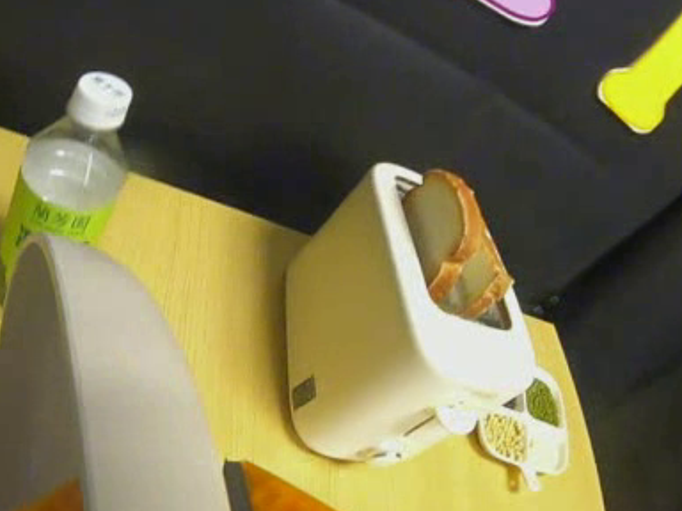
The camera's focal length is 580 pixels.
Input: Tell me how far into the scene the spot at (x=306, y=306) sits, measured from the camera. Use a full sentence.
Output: The distance between the lens and the spot at (x=306, y=306) is 18.2 inches.
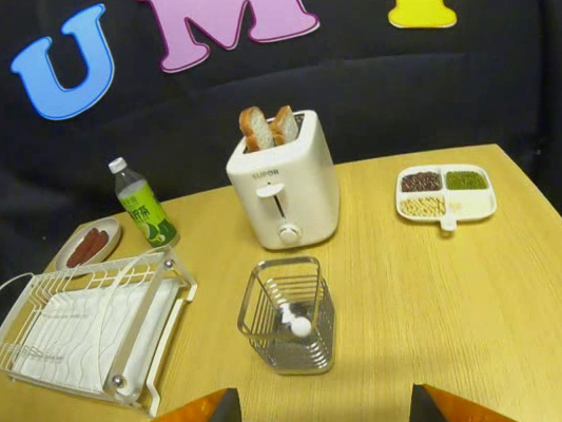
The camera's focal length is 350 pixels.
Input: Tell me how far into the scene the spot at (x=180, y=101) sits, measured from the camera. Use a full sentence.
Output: The distance between the lens and the spot at (x=180, y=101) is 29.7 inches.
